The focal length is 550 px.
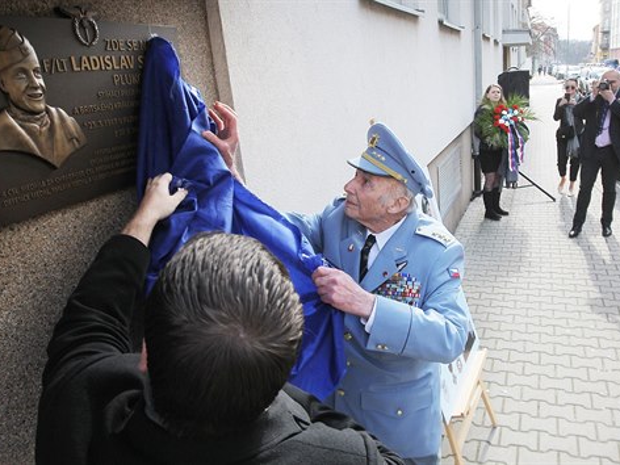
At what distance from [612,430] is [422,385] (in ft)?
7.37

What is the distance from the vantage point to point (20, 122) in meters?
1.38

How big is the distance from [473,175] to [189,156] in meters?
9.14

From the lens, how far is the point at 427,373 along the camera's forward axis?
206 cm

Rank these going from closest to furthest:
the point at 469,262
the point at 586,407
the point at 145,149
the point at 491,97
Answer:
the point at 145,149, the point at 586,407, the point at 469,262, the point at 491,97

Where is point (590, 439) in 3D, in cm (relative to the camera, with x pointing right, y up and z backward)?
(180, -133, -343)

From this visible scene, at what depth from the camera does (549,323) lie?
5.00 metres

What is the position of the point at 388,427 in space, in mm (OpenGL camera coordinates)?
(290, -722, -2009)

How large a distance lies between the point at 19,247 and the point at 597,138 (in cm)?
670

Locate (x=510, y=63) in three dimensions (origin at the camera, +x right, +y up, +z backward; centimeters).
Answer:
(747, 629, -2002)

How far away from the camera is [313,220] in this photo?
7.46 ft

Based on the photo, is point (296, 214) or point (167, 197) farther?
point (296, 214)

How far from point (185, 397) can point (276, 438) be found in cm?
22

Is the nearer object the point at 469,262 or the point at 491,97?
the point at 469,262

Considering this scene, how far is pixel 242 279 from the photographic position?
3.11ft

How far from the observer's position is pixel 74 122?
1.52 m

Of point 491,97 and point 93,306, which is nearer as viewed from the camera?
point 93,306

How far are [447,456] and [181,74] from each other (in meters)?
2.81

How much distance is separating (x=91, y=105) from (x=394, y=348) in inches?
45.5

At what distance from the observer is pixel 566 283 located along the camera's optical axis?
583cm

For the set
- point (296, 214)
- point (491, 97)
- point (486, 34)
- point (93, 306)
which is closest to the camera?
point (93, 306)

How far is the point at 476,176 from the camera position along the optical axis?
1013 centimetres

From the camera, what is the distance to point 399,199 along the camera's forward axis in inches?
81.0
